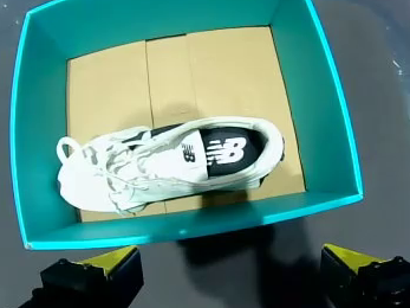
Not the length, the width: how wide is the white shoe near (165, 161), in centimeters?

7.6 cm.

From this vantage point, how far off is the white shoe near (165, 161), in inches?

10.3 in.

